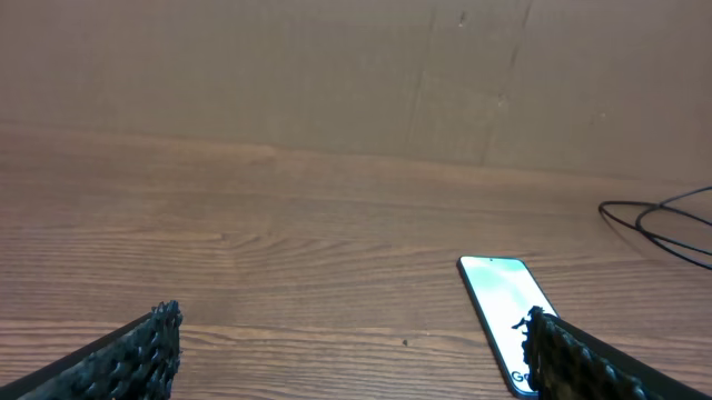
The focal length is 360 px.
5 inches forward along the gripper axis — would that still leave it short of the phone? Yes.
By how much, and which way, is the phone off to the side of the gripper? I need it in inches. right: 5.7
